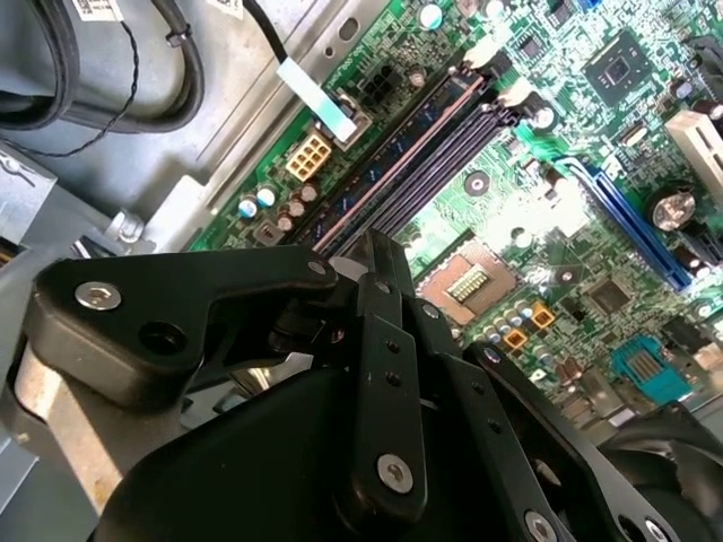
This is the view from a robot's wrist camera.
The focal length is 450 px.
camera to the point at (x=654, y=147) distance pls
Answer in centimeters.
Approximately 20.4 centimeters.
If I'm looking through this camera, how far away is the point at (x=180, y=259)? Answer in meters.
Approximately 0.088 meters.
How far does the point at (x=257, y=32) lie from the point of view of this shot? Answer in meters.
Approximately 0.185 meters.
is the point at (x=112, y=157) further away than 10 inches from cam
No.
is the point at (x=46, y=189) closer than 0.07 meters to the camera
No.
